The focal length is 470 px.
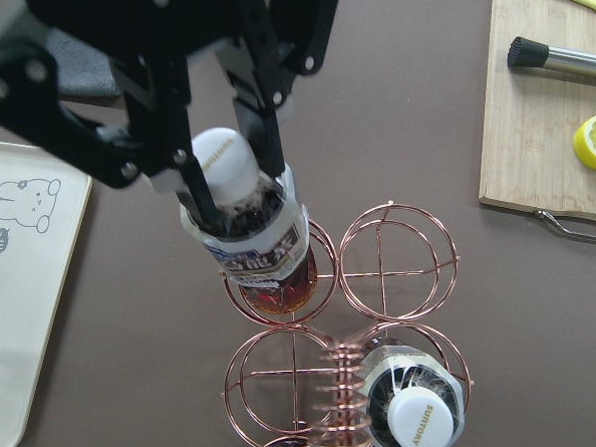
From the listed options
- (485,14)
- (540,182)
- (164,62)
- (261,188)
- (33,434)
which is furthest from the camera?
(485,14)

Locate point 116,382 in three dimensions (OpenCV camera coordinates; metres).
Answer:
(-0.171, 0.150, 0.440)

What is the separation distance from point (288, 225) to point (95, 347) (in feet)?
0.980

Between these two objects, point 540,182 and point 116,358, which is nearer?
point 116,358

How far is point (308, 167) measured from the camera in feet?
1.684

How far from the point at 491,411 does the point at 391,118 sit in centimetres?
32.4

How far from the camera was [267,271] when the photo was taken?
27.2 cm

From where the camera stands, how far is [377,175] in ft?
1.685

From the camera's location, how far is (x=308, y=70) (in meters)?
0.176

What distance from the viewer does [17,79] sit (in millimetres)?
119

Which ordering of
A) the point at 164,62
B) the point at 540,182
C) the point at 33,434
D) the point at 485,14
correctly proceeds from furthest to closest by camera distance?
the point at 485,14, the point at 540,182, the point at 33,434, the point at 164,62

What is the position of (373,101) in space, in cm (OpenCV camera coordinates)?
(8.7, -14.0, 54.0)

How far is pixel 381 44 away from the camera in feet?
1.852

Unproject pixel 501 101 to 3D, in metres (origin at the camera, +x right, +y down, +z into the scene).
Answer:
(0.232, -0.139, 0.535)

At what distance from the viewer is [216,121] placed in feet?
1.726

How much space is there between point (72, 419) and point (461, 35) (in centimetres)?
59.6

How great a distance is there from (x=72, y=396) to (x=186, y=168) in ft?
1.192

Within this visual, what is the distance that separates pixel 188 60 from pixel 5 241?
1.409ft

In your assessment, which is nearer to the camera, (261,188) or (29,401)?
(261,188)

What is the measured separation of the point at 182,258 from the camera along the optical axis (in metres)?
0.477

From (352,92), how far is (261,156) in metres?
0.358

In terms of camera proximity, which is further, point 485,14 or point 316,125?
point 485,14

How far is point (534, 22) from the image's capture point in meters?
0.571
